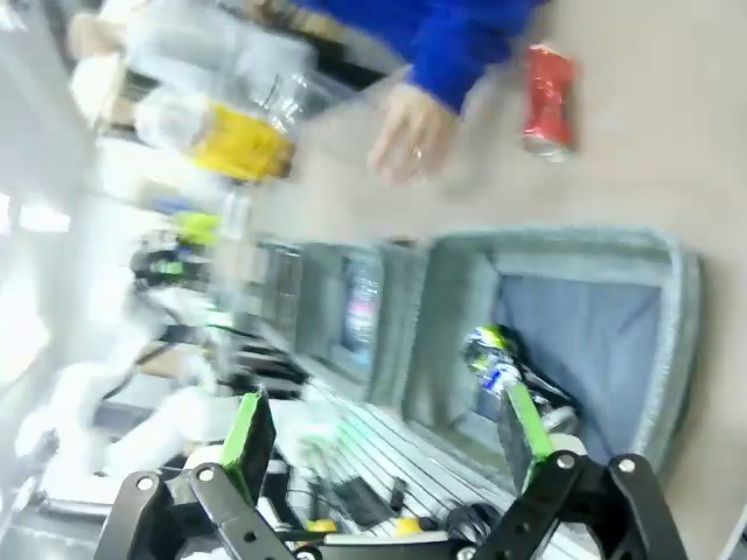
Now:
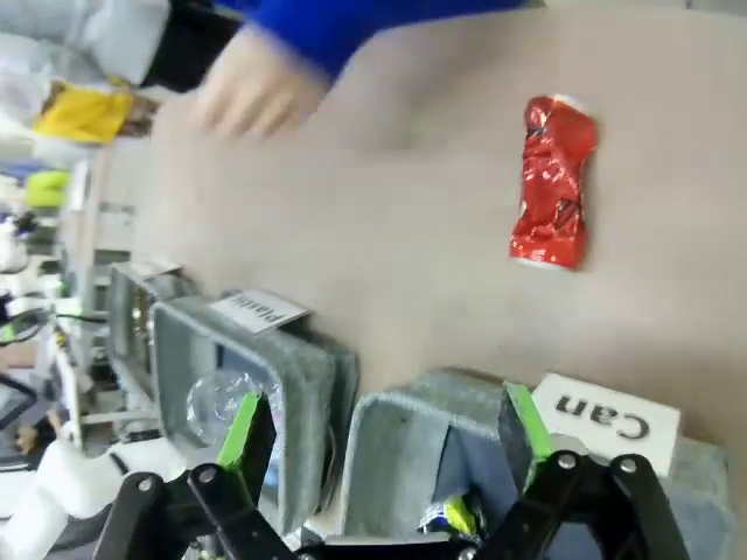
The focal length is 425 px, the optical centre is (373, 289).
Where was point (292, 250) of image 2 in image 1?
[407, 202]
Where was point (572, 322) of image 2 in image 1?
[576, 191]
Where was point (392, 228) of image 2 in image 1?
[470, 167]
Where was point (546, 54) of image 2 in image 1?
[557, 38]
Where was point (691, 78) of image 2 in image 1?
[639, 23]
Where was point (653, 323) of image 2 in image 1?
[628, 176]
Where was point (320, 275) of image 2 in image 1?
[423, 213]
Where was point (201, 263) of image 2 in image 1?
[342, 233]
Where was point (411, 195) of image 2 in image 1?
[481, 143]
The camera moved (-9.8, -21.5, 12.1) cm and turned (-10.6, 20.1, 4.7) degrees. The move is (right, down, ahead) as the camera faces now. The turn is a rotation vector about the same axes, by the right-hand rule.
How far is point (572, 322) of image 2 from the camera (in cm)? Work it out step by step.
Same point in image 1: (576, 191)
Lens distortion: too large to triangulate
Estimated depth ~ 29.8 cm
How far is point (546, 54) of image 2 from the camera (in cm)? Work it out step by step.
Same point in image 1: (557, 38)
Lens distortion: too large to triangulate
Estimated depth ~ 30.4 cm
